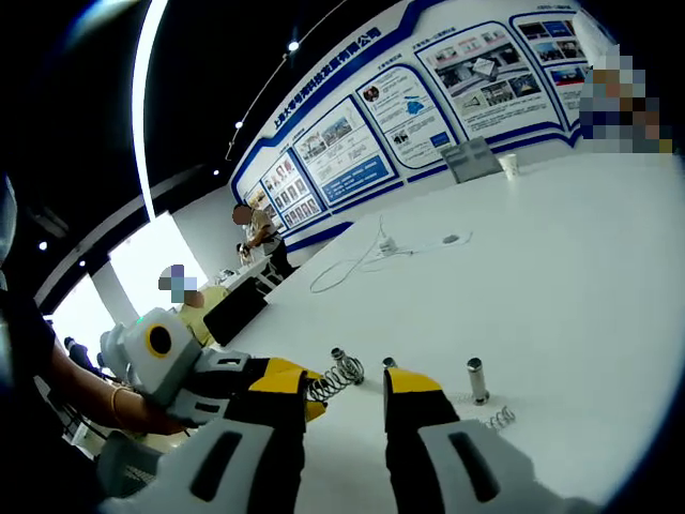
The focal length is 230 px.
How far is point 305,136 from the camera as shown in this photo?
2567 mm

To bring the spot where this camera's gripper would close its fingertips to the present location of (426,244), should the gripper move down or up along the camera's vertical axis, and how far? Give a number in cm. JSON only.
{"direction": "up", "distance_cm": 11.1}

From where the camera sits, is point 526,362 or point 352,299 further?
point 352,299

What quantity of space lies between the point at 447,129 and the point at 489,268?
1.947 metres

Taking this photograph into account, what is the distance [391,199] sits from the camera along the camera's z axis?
2475 mm

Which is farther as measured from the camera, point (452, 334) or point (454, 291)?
point (454, 291)

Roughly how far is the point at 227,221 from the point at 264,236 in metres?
2.571

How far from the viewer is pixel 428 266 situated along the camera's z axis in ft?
1.383

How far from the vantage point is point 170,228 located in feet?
11.365

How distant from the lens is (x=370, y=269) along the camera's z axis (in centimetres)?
56.2

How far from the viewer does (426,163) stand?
6.477ft

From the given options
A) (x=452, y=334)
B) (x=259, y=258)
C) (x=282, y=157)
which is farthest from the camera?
(x=282, y=157)

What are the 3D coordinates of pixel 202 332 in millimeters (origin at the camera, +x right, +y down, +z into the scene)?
(-733, 344, 943)

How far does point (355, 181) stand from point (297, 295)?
2225mm

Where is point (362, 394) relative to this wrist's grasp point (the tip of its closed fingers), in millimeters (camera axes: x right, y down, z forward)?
(14, 90, 107)

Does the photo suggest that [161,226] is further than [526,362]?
Yes

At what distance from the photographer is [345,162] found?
2.504 metres

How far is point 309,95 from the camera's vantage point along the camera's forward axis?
2.135 metres

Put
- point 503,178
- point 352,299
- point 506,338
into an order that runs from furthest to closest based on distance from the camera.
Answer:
point 503,178 > point 352,299 > point 506,338

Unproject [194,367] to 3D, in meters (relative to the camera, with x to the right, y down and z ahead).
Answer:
(-0.138, 0.093, 0.154)

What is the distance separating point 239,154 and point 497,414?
15.063 ft

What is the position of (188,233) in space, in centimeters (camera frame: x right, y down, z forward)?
(-321.9, -63.3, 375.4)

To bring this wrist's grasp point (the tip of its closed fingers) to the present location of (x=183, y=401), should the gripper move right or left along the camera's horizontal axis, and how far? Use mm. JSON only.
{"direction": "left", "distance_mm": 133}

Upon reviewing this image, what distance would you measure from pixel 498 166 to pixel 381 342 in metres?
1.809

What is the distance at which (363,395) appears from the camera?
231 millimetres

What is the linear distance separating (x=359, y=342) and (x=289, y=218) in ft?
12.222

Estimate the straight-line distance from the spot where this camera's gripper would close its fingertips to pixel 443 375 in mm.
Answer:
133
